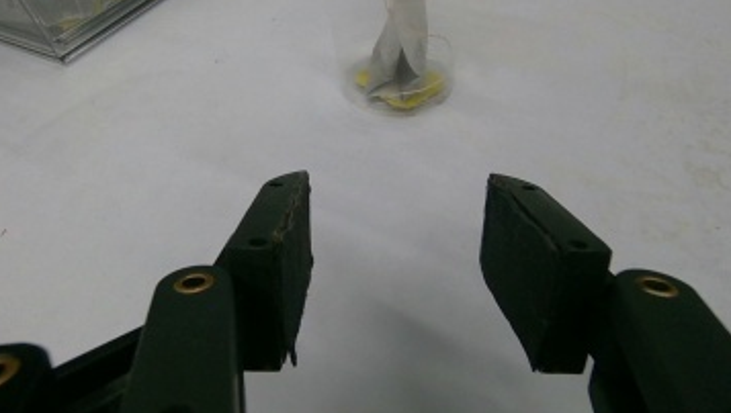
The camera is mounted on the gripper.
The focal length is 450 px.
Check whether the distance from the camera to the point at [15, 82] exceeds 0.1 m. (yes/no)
Yes

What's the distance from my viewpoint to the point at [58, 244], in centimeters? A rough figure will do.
15 cm

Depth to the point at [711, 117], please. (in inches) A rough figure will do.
7 in

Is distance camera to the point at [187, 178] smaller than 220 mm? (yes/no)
Yes

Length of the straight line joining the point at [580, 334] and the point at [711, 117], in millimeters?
149 mm

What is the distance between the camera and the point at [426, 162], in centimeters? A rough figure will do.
17 cm

